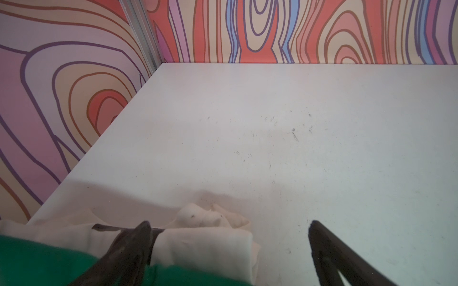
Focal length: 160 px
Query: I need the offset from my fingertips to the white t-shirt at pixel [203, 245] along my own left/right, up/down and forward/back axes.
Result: 17 millimetres to the left, 18 millimetres down, 5 millimetres forward.
